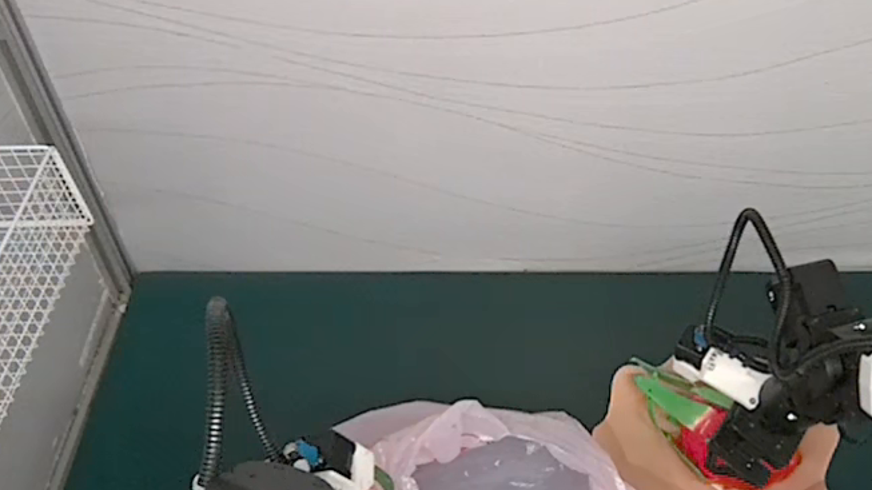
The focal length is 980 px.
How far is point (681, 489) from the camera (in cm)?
103.5
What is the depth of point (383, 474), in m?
0.772
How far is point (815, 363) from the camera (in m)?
0.751
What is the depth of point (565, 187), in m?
1.170
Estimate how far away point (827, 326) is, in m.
0.818
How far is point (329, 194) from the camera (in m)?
1.184
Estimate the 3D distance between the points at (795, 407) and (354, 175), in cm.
60.5
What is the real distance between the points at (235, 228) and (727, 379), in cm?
67.4
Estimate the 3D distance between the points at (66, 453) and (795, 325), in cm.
83.8
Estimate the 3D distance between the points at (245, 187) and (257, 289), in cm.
13.7
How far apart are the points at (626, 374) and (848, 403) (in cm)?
34.9
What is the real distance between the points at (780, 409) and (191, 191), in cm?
74.8
